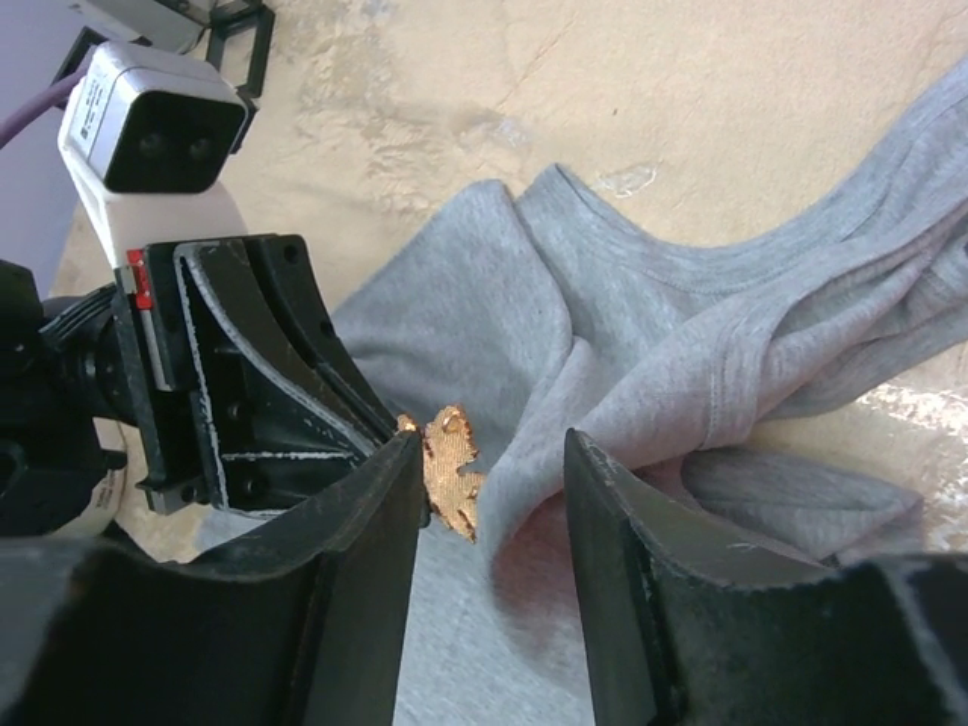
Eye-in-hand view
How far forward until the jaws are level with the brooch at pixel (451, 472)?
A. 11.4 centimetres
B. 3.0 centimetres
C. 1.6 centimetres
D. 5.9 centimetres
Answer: C
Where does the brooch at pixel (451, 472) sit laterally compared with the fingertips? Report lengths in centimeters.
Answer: left 1.3 centimetres
